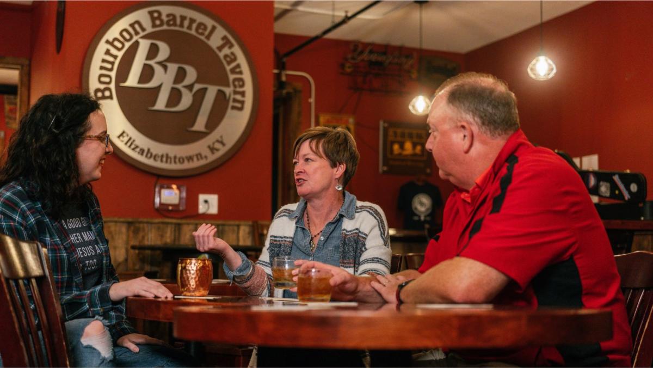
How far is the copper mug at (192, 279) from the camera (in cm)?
183.8
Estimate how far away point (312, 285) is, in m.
1.521
